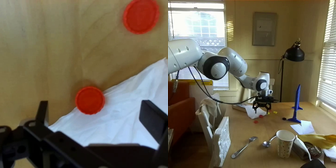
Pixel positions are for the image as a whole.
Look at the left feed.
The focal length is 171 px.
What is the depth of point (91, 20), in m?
0.163
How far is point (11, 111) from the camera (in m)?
0.196
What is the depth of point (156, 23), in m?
0.167
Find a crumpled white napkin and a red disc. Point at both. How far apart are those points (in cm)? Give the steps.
Crumpled white napkin: at (123, 123), depth ≈ 20.6 cm
Red disc: at (90, 100), depth ≈ 18.7 cm
Offset in the image plane ≈ 5.2 cm
Depth offset = 20.6 - 18.7 = 1.9 cm
Distance = √(offset in the image plane² + depth offset²) = √(5.2² + 1.9²) = 5.5 cm
